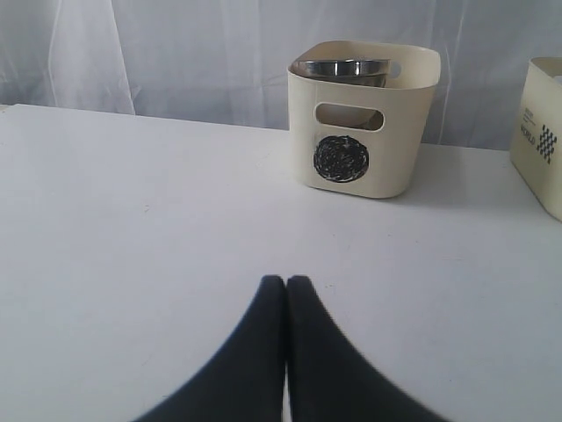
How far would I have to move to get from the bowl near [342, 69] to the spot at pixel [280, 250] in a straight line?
Approximately 34.8 cm.
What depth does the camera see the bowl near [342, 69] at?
Approximately 69.1 cm.
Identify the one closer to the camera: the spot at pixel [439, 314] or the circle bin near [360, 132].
The spot at pixel [439, 314].
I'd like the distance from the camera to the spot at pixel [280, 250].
Approximately 48.2 cm.
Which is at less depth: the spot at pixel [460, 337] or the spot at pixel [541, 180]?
The spot at pixel [460, 337].
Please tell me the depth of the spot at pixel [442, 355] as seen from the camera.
Approximately 35.8 cm.
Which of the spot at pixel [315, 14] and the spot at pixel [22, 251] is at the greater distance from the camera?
The spot at pixel [315, 14].
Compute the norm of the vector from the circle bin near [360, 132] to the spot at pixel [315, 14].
Approximately 32.2 cm.
